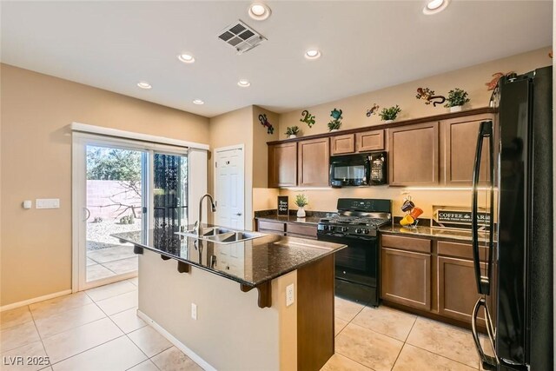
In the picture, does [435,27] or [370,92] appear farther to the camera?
[370,92]

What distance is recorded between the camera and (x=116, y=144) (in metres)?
3.77

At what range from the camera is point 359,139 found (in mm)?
3521

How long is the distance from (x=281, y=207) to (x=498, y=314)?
12.5 feet

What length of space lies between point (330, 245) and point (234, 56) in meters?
2.20

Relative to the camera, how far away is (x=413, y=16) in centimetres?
205

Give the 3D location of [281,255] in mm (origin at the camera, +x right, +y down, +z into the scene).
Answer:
(22, 509, 1794)

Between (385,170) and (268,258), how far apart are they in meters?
2.28

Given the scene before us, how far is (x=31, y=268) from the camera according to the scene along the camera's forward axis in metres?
3.04

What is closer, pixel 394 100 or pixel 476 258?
pixel 476 258

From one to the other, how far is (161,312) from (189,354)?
0.56 metres

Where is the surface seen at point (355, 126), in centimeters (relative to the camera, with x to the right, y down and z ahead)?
(120, -91, 382)

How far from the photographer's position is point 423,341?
234cm

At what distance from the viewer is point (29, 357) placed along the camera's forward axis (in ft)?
6.85

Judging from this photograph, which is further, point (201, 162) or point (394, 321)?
point (201, 162)

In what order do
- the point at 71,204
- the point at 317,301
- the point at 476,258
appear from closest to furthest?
1. the point at 476,258
2. the point at 317,301
3. the point at 71,204

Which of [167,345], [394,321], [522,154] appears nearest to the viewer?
[522,154]

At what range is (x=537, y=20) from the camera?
2.12m

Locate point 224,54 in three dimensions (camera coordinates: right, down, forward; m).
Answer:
(-0.57, -1.40, 2.65)

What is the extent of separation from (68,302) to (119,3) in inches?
133

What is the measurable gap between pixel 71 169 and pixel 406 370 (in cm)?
436

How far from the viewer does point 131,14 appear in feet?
6.69

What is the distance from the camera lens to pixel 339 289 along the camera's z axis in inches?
128
